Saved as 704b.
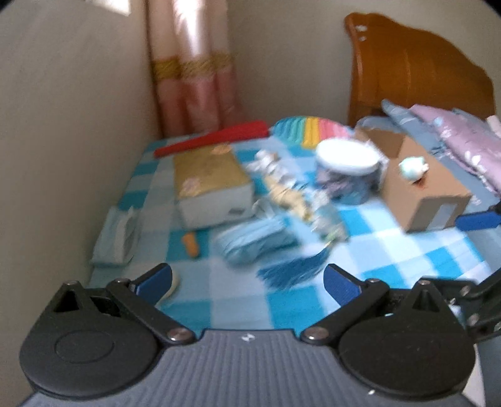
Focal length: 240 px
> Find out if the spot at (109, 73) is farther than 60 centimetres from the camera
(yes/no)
No.
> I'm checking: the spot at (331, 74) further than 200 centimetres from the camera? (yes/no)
No.
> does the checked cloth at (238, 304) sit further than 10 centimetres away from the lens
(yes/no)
Yes.
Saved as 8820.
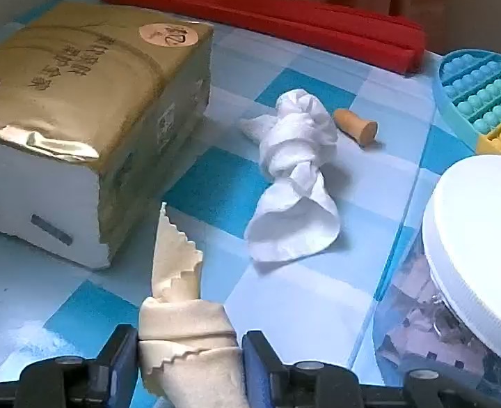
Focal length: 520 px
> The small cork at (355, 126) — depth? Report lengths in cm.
About 29.9 centimetres.
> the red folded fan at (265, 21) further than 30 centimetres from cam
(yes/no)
Yes.
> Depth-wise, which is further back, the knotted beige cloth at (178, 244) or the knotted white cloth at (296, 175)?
The knotted white cloth.
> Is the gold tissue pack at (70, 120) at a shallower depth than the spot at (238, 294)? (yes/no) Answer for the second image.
Yes.
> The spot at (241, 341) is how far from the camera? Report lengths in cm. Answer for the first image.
About 5.4 centimetres.
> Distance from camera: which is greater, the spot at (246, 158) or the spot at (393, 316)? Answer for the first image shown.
The spot at (246, 158).
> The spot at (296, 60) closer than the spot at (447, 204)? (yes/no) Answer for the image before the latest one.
No.
